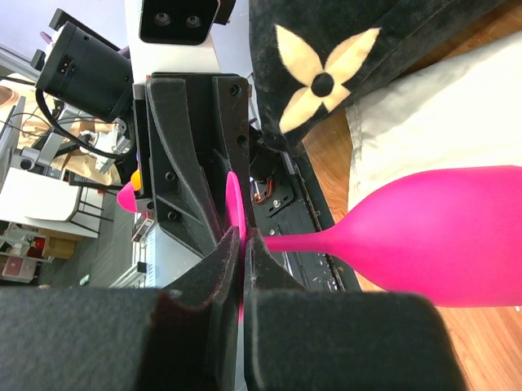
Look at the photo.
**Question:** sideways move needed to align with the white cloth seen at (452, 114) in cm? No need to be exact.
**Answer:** 24 to the right

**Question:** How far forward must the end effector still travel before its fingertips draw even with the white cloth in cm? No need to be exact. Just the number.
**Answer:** 24

